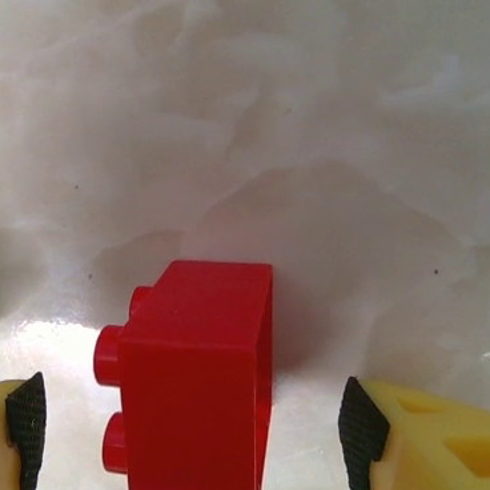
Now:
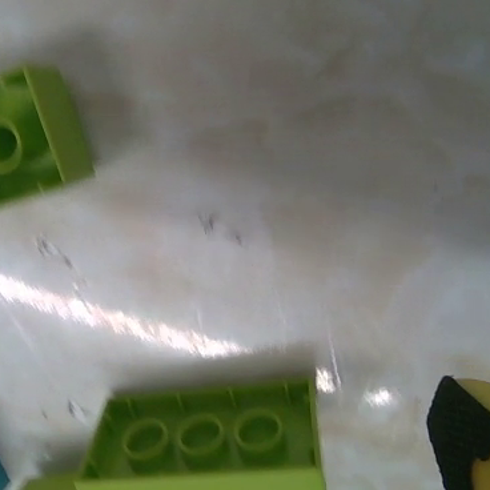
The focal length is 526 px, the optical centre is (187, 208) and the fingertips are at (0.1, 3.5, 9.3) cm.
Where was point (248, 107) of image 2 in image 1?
[148, 213]
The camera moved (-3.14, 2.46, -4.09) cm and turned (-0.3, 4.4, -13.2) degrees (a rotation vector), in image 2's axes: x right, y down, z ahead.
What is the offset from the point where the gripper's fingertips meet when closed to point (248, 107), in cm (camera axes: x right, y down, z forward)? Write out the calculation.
Same point in image 1: (148, 213)
Lens distortion: small
With the camera's turn undone = (148, 213) rotated by (0.3, -4.4, 13.2) degrees = (108, 197)
Shift in x = 108 − 248 = -140 px
Pixels from centre = 108 − 187 = -79 px
Depth = (focal length × move right − pixels from centre × move ahead) ÷ shift = (526 × (-3.14) − (-79) × (-4.09)) ÷ (-140) = (-1651.64 − 323.11) ÷ (-140) = -1974.75 ÷ (-140) = 14.1 cm
Right of the camera = (x − centre x) × depth ÷ focal length = (248 − 187) × 14.1 ÷ 526 = 1.6 cm
Down from the camera = (y − centre y) × depth ÷ focal length = (107 − 208) × 14.1 ÷ 526 = -2.7 cm
Offset = (right, down, depth) − fingertips = (1.6, -2.7, 14.1) − (0.1, 3.5, 9.3) = (1.5, -6.2, 4.8) cm
Is that point where the fingertips would close? no
